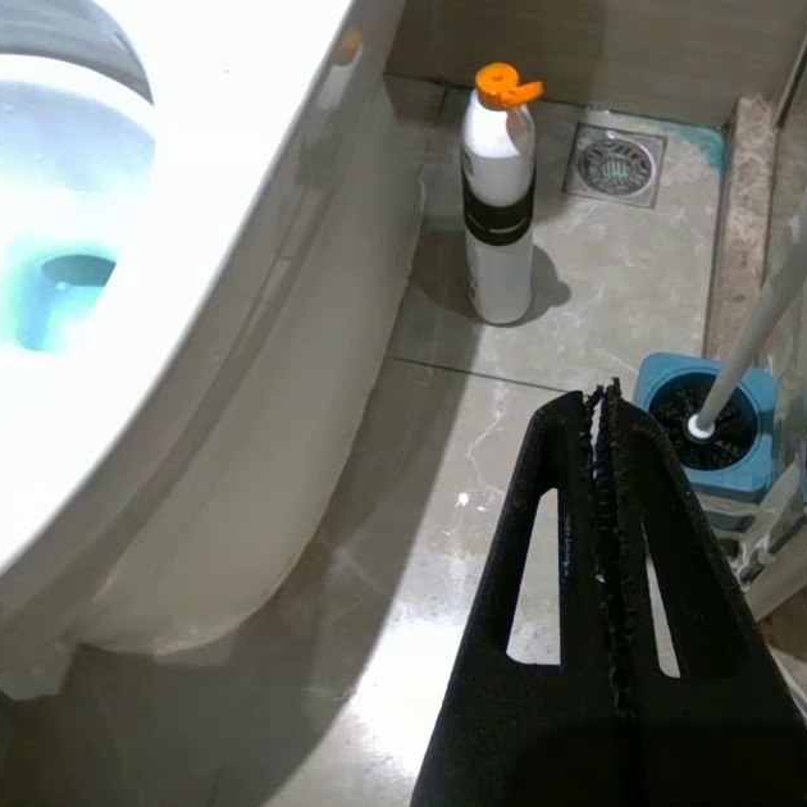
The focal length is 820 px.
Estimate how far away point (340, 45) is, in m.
0.400
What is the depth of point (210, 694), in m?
0.675
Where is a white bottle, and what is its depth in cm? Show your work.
Pixel: (497, 130)
Edge pixels: (463, 191), (533, 195)
Apparent size = sqrt((533 - 463)^2 + (195 - 191)^2) = 70 px
True size: about 5.5 cm
Depth = focal length * true size / apparent size = 820 * 5.5 / 70 = 64.4 cm
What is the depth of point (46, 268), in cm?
55.9
